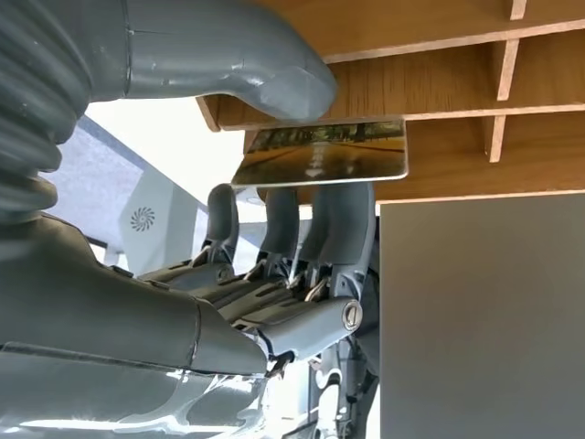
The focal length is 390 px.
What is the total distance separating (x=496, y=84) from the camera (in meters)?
0.124

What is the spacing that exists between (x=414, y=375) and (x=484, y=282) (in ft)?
0.252

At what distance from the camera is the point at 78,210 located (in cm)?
308.0

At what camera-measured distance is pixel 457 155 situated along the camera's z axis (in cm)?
15.2

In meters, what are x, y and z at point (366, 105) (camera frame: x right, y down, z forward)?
(0.026, -0.040, 0.138)

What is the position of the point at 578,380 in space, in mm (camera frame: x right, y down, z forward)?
(162, 91, 208)

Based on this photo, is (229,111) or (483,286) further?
(483,286)

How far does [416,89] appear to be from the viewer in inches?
5.35

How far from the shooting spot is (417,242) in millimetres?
276

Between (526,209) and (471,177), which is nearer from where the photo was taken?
(471,177)

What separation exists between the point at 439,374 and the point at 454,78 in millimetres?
175

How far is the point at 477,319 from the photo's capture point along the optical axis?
0.785 ft

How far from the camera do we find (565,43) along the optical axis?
0.422 feet

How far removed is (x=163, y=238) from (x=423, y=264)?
4.148 feet

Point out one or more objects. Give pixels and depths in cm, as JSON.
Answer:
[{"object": "room key card", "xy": [322, 151], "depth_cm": 13.1}]

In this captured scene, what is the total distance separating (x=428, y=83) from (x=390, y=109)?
0.017m

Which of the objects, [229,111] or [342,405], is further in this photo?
[342,405]

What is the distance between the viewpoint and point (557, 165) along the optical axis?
0.138m
